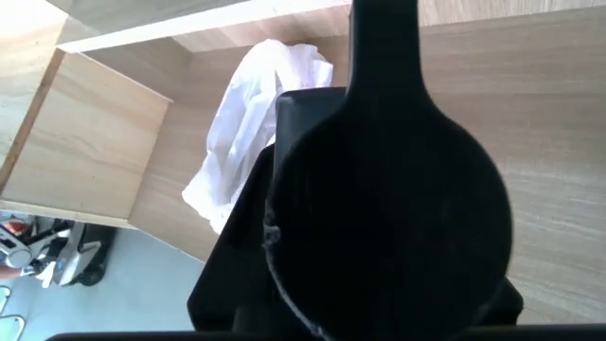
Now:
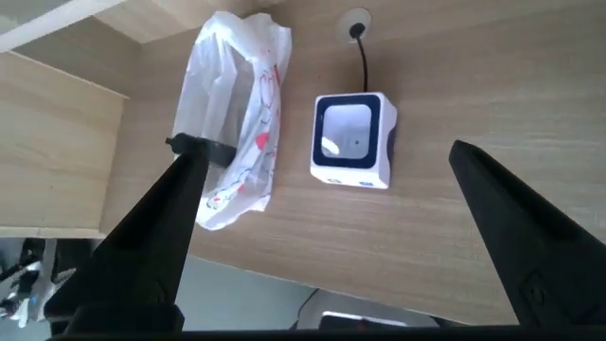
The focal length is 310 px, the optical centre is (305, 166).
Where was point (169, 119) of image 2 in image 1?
[206, 126]
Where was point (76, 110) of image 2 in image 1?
[125, 108]
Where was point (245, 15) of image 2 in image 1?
[293, 43]
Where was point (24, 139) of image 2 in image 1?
[77, 130]
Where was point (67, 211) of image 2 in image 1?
[103, 200]
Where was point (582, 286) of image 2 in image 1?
on the gripper
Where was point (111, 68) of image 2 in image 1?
[162, 73]
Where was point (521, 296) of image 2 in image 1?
on the gripper
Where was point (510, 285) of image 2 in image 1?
on the gripper
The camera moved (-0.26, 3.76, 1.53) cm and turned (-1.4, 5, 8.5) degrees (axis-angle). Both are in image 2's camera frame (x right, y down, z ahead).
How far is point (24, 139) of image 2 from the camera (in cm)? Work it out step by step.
Same point in image 1: (77, 130)
Lens distortion: too large to triangulate
Depth by eye ≈ 59.6 cm
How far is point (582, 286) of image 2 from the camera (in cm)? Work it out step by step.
Same point in image 1: it moves with the camera, so can't triangulate
Depth by eye ≈ 6.5 cm
